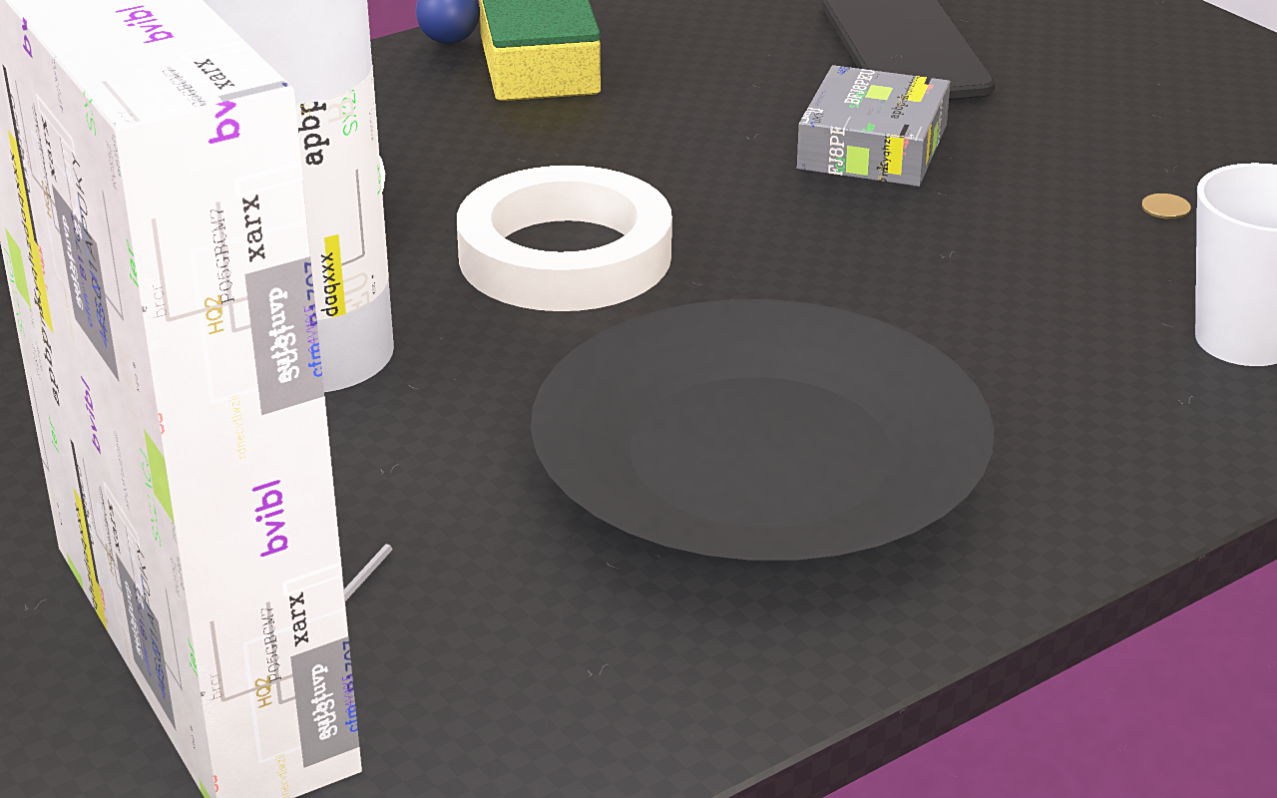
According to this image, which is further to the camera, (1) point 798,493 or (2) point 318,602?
(1) point 798,493

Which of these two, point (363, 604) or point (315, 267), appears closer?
point (363, 604)

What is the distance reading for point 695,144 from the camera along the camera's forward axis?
122.8cm

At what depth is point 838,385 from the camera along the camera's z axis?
100.9 centimetres

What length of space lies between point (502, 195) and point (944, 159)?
26.0cm

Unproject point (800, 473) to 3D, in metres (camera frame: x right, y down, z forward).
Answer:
(0.072, 0.033, 0.953)

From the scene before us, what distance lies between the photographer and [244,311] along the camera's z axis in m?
0.675

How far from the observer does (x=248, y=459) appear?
704 mm

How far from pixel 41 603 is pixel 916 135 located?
0.542m

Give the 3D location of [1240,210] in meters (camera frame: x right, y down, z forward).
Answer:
(0.293, -0.091, 1.044)

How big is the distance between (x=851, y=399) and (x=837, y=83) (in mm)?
289

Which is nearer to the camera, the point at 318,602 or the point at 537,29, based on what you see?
the point at 318,602

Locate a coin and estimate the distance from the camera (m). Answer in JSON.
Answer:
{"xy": [1165, 205], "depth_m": 1.162}

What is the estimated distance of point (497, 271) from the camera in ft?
3.528

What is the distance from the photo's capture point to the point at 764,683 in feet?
2.764

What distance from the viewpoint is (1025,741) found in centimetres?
179.8

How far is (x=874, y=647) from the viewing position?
0.860 meters

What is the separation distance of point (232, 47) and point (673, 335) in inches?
15.55
